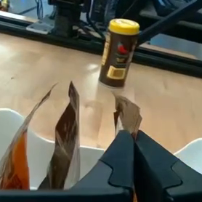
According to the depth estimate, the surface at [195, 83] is 50.1 cm from the camera.
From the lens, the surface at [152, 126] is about 33.5 cm away.
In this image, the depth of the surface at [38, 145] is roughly 18.8 cm.
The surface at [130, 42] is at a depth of 37.4 cm.
